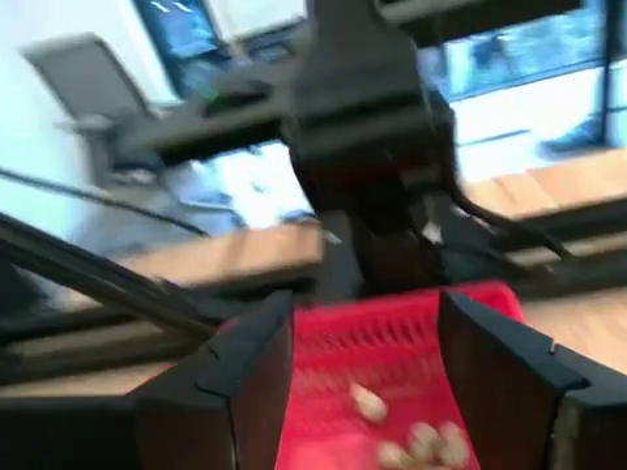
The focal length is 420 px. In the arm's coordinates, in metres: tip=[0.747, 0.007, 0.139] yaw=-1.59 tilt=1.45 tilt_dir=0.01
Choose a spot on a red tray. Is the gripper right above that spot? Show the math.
Red tray: pixel (366, 341)
Going straight down, the gripper lands: below the image
Offset right in the image ≈ -0.016 m
Offset up in the image ≈ 0.090 m
Image right, in the arm's axes = (cos(yaw), sin(yaw)) = (cos(-1.59), sin(-1.59)) = (-0.019, -1.000)
Image up, in the arm's axes = (-sin(yaw), cos(yaw)) = (1.000, -0.019)
Move = offset right × image right + offset up × image up = -0.016 × (-0.019, -1.000) + 0.090 × (1.000, -0.019) = (0.090, 0.014) m
New position = tip + move = (0.747, 0.007) + (0.090, 0.014) = (0.837, 0.021) m
Distance to move = √(0.090² + 0.014²) = 0.091 m
Lined up (within 0.02 m)? 0.091 ≥ 0.02, so no
